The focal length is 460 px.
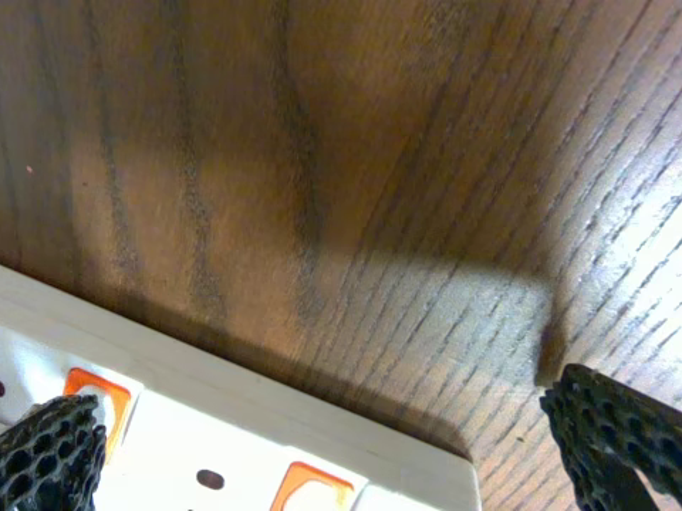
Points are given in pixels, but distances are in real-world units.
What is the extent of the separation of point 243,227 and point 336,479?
0.190 ft

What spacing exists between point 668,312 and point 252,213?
81 mm

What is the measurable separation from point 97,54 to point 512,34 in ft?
0.23

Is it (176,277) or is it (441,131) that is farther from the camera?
(176,277)

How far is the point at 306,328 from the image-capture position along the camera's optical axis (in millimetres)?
105

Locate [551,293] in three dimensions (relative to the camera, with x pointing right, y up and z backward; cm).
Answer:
(4.0, -0.7, -9.2)

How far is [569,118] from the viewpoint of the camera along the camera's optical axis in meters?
0.08

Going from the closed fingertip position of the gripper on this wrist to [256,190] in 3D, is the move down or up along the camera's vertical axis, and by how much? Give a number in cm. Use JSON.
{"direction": "up", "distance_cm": 4.7}

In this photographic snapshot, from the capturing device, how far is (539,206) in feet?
0.28

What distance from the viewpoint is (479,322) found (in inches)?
3.83

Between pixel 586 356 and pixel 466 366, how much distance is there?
0.077 ft

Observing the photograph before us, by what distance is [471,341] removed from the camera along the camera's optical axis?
10.0cm

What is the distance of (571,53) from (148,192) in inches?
3.15

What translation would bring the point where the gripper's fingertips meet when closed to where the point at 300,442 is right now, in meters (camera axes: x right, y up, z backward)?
(-0.001, -0.007, -0.006)

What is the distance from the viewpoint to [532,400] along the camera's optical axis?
0.344 ft

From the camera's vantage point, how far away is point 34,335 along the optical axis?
0.315 feet

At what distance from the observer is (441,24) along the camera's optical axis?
0.07m

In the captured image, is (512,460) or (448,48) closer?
(448,48)

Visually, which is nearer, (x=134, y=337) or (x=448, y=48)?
(x=448, y=48)

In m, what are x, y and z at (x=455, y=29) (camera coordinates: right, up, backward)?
(0.017, 0.035, -0.072)

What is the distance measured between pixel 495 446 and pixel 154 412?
80 millimetres

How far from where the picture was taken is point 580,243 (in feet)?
0.28

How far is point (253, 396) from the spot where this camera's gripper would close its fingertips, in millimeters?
17

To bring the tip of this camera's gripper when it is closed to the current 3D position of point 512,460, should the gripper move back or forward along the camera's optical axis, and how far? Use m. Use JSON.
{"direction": "forward", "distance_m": 0.020}

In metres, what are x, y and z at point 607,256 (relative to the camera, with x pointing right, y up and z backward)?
(0.048, 0.000, -0.086)
